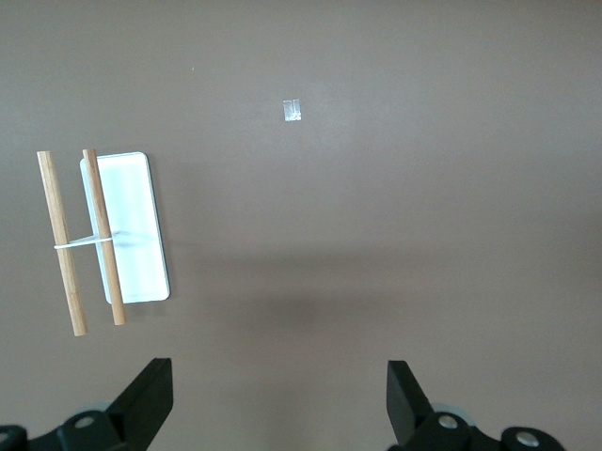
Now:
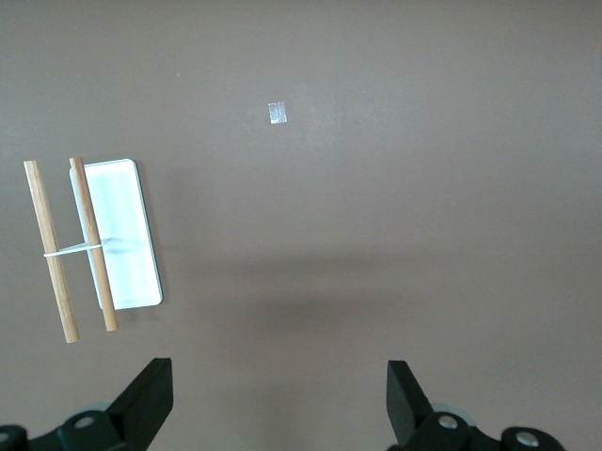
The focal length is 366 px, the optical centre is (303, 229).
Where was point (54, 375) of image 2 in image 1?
[58, 367]
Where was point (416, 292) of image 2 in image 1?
[425, 295]
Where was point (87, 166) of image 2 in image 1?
[99, 158]
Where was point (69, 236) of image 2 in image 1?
[78, 228]
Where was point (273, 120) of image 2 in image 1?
[287, 118]
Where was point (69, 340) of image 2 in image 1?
[77, 333]
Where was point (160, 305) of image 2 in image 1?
[167, 300]
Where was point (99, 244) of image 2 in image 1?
[109, 237]
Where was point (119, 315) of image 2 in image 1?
[127, 309]
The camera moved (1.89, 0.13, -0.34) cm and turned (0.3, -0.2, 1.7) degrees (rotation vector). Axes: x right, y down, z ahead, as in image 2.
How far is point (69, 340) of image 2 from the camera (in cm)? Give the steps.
In image 1: (77, 333)
Lens distortion: small
Corrected for the turn = (77, 333) rotated by (-0.3, 0.2, -1.7) degrees = (82, 341)
Disparity in x = 82 − 69 = 13 px
Pixels from centre = 82 − 303 = -221 px
Depth = (focal length × move right − pixels from centre × move ahead) ÷ disparity = (366 × 1.89 − (-221) × (-0.34)) ÷ 13 = (691.74 − 75.14) ÷ 13 = 616.6 ÷ 13 = 47.4 cm
